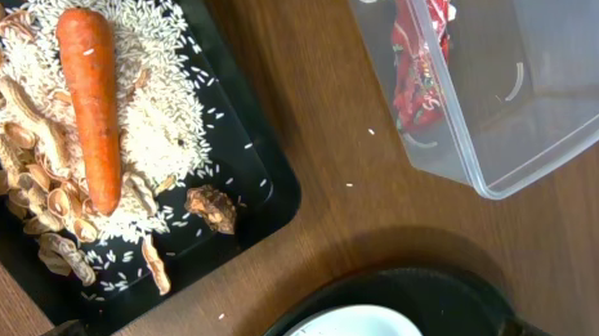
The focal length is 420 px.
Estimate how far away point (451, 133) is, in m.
0.278
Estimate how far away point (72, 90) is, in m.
0.260
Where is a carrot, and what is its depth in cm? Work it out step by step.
Position in the image: (84, 30)
Edge pixels: (82, 9), (102, 212)
Apparent span = √((102 − 82)² + (212 − 9)²) = 204 px
Real span ≈ 12.8 cm
Distance from the camera = focal length × real span ÷ apparent span = 420 × 12.8 ÷ 204 = 26.4 cm
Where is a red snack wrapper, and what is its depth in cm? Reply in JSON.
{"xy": [416, 102], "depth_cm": 31.5}
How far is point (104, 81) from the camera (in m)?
0.265
